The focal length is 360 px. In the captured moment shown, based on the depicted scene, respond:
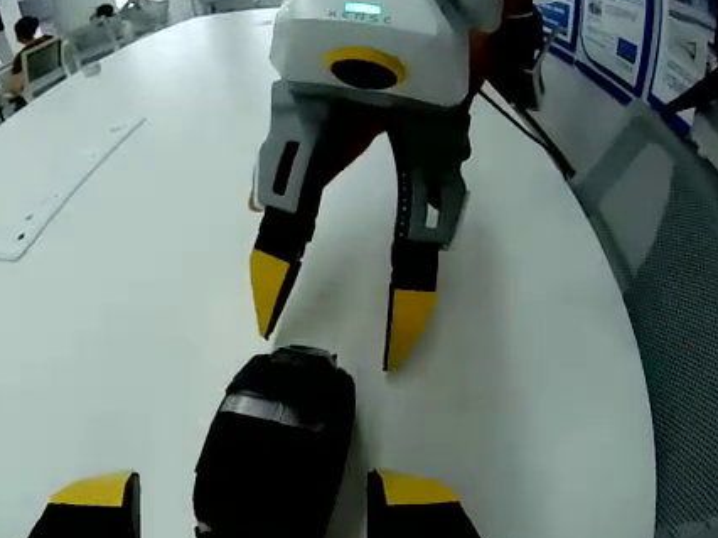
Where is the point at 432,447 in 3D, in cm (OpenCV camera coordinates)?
(4.4, 9.4, 17.5)

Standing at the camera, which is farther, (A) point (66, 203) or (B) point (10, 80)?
(B) point (10, 80)

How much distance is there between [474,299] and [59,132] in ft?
2.16

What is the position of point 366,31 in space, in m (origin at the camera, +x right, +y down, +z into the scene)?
(0.007, -0.071, 0.091)

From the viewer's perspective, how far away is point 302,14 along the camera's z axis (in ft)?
0.29

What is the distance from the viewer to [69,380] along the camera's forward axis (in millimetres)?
165

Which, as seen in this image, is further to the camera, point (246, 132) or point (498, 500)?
point (246, 132)

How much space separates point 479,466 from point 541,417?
0.06 m

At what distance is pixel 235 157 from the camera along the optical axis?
13.52 inches

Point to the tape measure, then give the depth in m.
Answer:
(273,456), 0.094 m

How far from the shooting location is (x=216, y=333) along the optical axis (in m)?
0.21

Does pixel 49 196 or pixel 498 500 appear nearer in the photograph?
pixel 498 500

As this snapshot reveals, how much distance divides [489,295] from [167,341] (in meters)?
0.22

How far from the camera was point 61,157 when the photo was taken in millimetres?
357

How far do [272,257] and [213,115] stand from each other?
34.4cm

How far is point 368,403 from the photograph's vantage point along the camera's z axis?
0.19 metres

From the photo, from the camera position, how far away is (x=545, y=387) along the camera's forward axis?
0.21 metres

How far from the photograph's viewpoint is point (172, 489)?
13.8 cm
